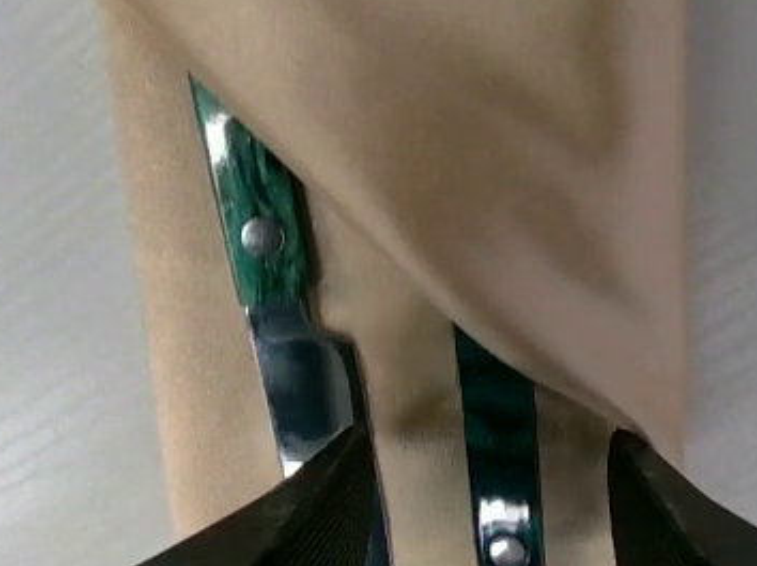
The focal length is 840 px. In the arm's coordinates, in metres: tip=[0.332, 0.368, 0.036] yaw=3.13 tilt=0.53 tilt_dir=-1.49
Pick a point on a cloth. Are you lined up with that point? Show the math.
Cloth: pixel (439, 16)
Where the gripper would land: (485, 445)
Offset right in the picture ≈ -0.006 m
Offset up in the picture ≈ 0.071 m
Picture right, in the arm's axes = (cos(yaw), sin(yaw)) = (cos(3.13), sin(3.13)) = (-1.000, 0.012)
Picture up, in the arm's axes = (-sin(yaw), cos(yaw)) = (-0.012, -1.000)
Move = offset right · picture right + offset up · picture up = -0.006 · (-1.000, 0.012) + 0.071 · (-0.012, -1.000) = (0.005, -0.071) m
Goal = tip + move = (0.332, 0.368) + (0.005, -0.071) = (0.337, 0.297) m
Distance to move = √(0.005² + (-0.071)²) = 0.071 m
Lined up (within 0.02 m)? 0.071 ≥ 0.02, so no
